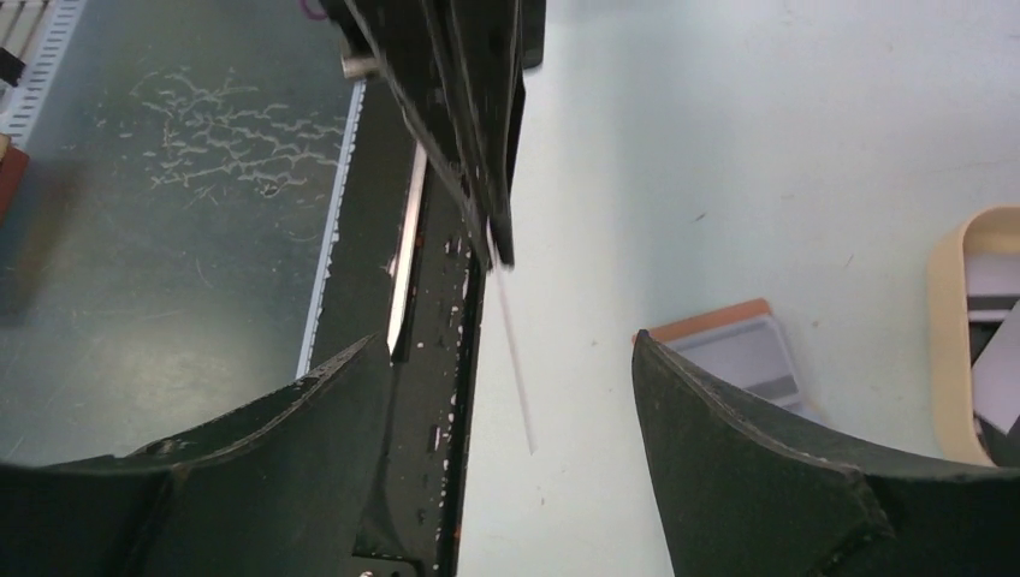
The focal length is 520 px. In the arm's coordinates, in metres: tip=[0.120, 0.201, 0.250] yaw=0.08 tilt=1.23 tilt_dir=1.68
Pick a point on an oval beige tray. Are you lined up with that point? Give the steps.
Oval beige tray: pixel (989, 233)
Spot straight below the gripper: (543, 421)
Offset right in the image ≈ 0.318 m
Offset up in the image ≈ 0.122 m
Image right, in the arm's axes = (cos(yaw), sin(yaw)) = (cos(0.08), sin(0.08)) = (0.997, 0.080)
Image up, in the arm's axes = (-sin(yaw), cos(yaw)) = (-0.080, 0.997)
Move = offset right × image right + offset up × image up = 0.318 × (0.997, 0.080) + 0.122 × (-0.080, 0.997) = (0.307, 0.147) m
Target = tip + move = (0.120, 0.201) + (0.307, 0.147) = (0.427, 0.348) m
Distance to move = √(0.307² + 0.147²) = 0.340 m
Lined up (within 0.02 m)? 0.340 ≥ 0.02, so no
